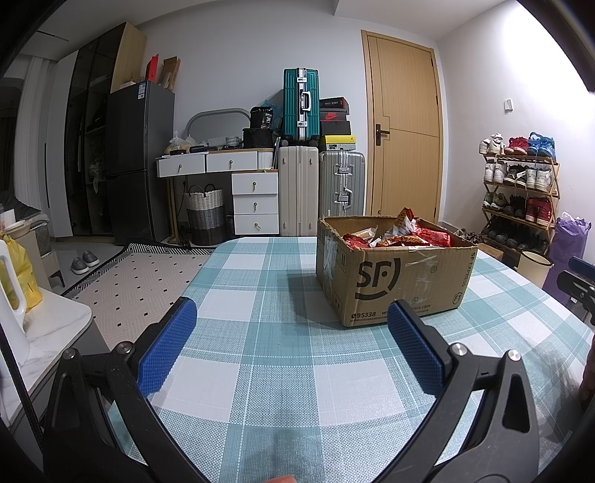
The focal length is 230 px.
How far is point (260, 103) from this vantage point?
2035 millimetres

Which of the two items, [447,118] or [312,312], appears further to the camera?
[447,118]

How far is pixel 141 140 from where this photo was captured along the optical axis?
5.380 feet

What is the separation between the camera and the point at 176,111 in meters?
2.038

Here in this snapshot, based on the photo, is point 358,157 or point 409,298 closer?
point 409,298

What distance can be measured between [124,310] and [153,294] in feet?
0.755

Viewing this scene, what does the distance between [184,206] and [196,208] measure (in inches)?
8.63

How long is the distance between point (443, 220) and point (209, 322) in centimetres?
323.1

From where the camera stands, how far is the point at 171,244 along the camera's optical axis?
1.998 metres

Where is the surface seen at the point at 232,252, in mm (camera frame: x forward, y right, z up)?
(521, -138, -42)

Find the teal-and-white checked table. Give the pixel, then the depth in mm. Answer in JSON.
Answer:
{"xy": [283, 357], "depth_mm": 234}

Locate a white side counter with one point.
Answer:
(48, 331)

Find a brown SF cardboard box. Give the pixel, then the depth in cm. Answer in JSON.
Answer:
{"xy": [394, 282], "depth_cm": 26.5}

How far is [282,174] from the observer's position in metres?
1.834

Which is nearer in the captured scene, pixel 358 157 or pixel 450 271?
pixel 450 271

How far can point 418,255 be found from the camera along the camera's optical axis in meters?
0.255

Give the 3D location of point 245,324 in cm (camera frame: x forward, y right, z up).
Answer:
(28.7, -6.2, -12.0)

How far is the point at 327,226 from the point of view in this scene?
0.347 meters

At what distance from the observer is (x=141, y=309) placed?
1.051 metres

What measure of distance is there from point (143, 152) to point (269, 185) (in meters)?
1.231
